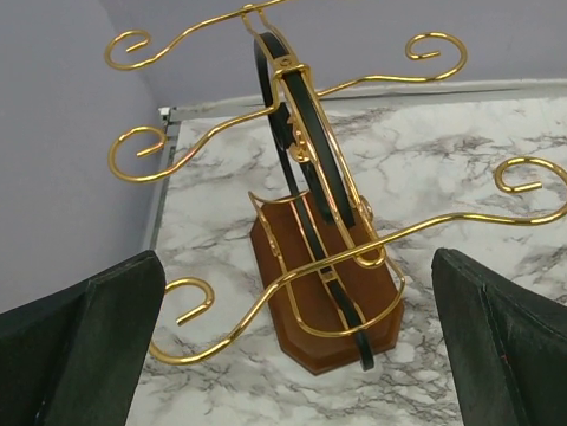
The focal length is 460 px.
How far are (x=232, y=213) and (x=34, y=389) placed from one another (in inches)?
20.21

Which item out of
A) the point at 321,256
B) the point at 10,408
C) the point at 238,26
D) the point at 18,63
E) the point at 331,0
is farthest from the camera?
the point at 238,26

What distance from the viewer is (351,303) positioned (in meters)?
0.448

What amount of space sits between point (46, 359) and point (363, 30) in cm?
59.2

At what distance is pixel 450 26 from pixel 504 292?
0.574 metres

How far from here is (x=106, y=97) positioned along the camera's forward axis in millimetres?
582

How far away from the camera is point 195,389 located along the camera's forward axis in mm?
493

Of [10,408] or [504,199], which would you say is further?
[504,199]

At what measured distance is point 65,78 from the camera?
1.650ft

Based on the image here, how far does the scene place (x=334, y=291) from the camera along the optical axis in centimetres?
47.1

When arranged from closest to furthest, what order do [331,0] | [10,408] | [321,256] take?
[10,408]
[321,256]
[331,0]

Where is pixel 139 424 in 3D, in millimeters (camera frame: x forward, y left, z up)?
(485, 145, -214)

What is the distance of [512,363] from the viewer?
8.9cm

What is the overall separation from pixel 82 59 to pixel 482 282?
0.543 m

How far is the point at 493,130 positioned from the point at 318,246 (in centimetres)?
29.6

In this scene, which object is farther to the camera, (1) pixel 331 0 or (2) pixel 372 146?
(2) pixel 372 146

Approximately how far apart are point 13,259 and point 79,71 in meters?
0.227

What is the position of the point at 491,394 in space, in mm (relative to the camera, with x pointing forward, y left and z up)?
(99, -46, -40)

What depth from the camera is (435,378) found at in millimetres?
458

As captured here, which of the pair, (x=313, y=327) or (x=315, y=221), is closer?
(x=313, y=327)

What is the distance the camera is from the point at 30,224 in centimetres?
43.9

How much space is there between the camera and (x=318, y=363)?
0.476 meters

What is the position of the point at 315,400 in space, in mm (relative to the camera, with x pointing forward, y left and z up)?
(468, -33, -188)
